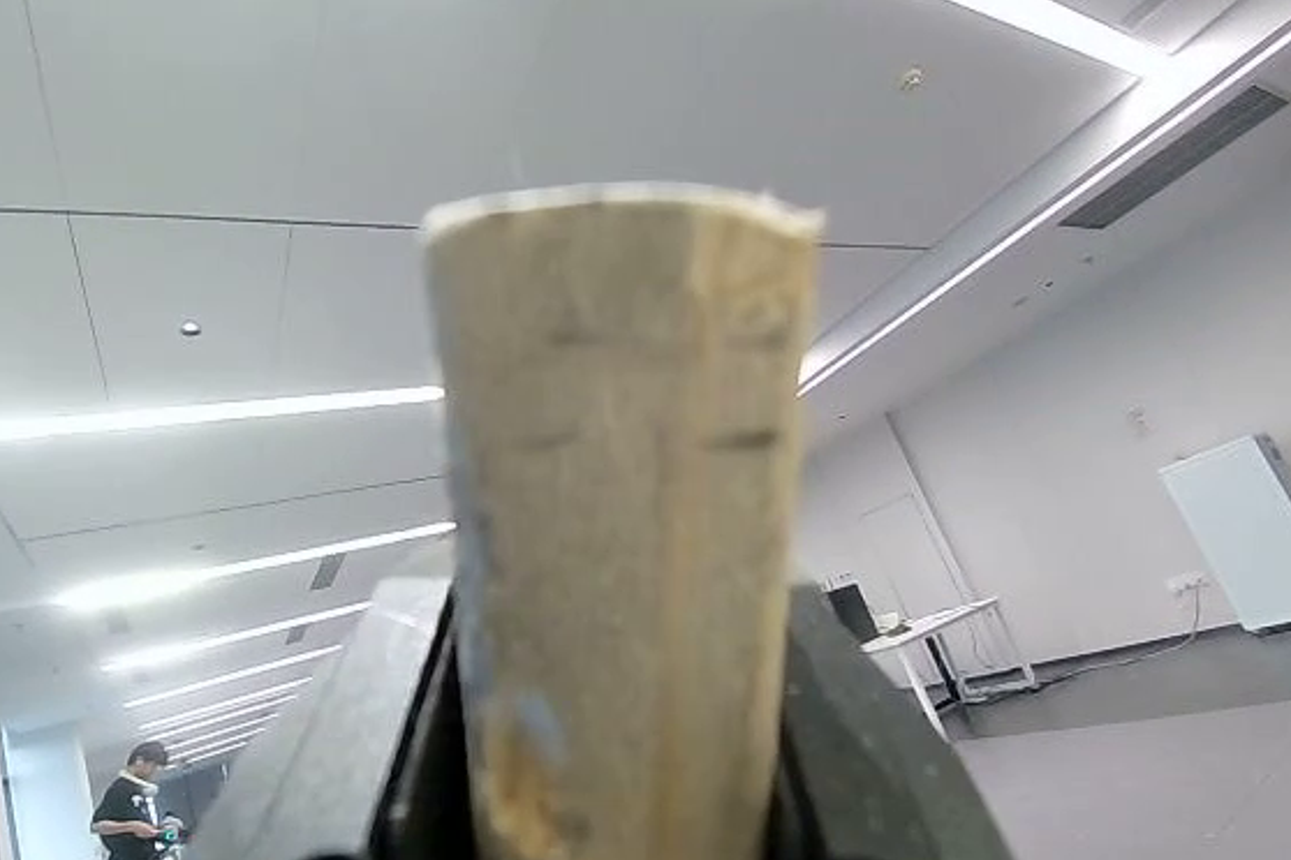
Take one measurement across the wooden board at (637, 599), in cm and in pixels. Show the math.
Real span: about 2.9 cm
Edge pixels: (461, 599), (785, 599)
Span in pixels = 785 - 461 = 324 px
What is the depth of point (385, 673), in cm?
6.8
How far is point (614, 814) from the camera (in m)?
0.06
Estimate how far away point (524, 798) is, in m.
0.06
